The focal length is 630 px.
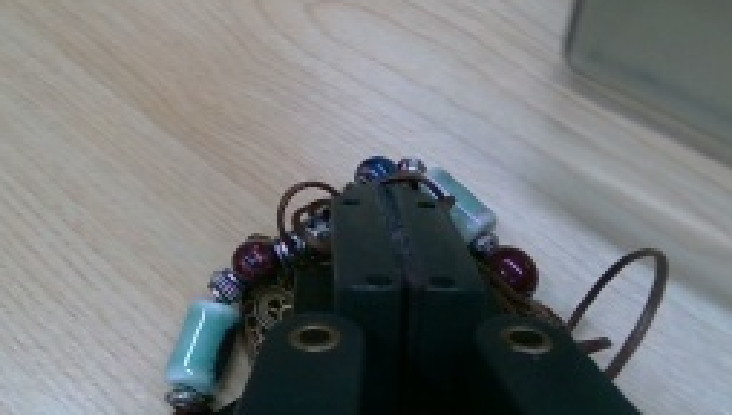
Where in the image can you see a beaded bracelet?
[200,347]

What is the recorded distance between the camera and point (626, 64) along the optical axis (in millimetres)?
112

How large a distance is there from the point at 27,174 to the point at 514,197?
0.103 metres

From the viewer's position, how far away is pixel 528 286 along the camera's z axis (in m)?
0.096

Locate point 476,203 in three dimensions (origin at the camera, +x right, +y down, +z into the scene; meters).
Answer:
(0.018, -0.001, 0.102)

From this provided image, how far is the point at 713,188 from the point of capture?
119mm

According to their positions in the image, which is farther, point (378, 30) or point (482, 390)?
point (378, 30)

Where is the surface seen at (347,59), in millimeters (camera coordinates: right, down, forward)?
(-4, -33, 141)

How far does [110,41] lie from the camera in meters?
0.151

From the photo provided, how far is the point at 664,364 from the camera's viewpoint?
0.105 m

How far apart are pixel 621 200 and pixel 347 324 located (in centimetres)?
7.1

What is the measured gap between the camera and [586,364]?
67 millimetres

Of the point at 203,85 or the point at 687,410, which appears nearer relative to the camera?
the point at 687,410

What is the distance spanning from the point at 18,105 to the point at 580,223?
127 millimetres

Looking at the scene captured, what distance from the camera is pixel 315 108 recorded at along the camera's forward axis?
0.444ft

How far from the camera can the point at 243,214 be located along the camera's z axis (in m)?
0.124

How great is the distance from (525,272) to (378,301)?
0.099ft

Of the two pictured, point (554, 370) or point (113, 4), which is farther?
point (113, 4)
